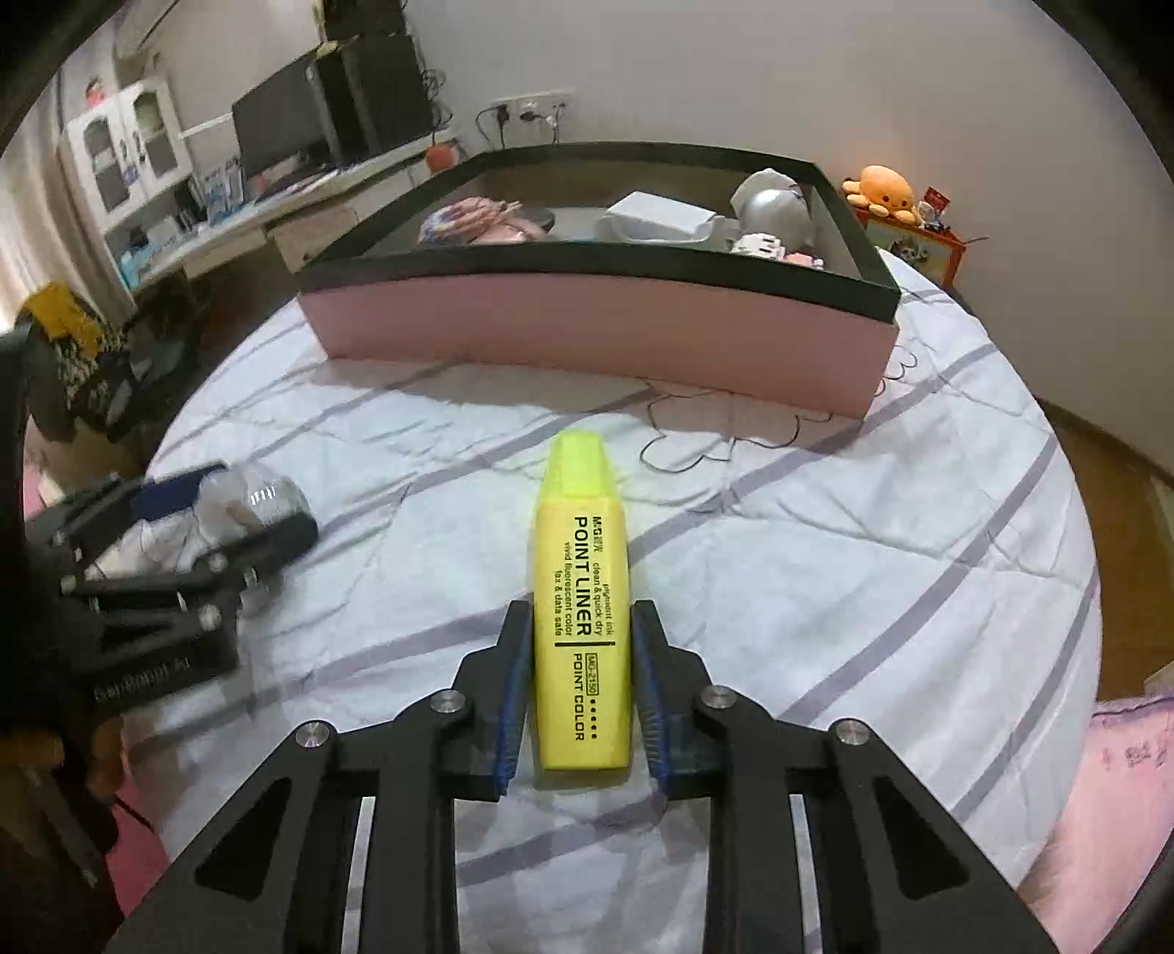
1. Tell me the width of the yellow highlighter in the real world.
2.4 centimetres
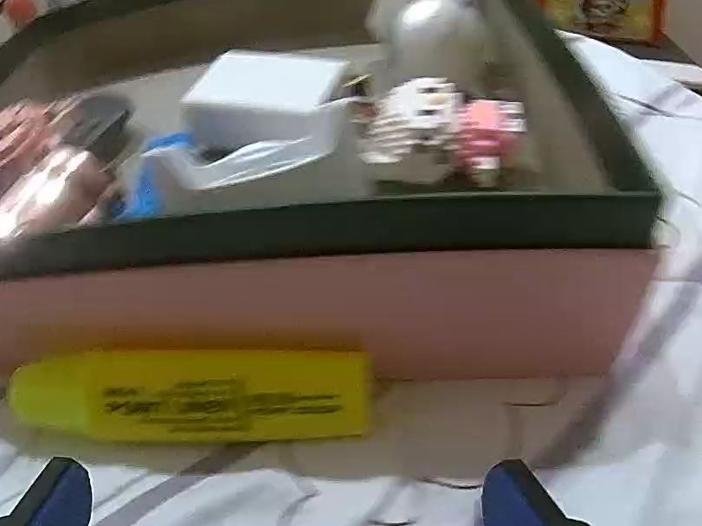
2. Tell me the width of the yellow marker in the real world.
2.3 centimetres
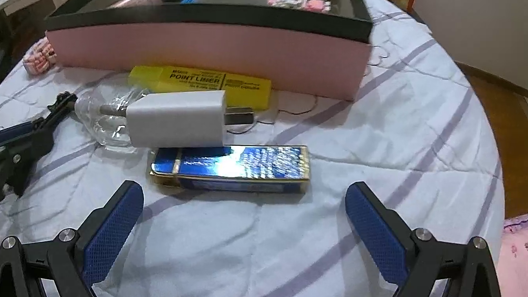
3. Tell me the width of the blue tin in the real world.
2.2 centimetres
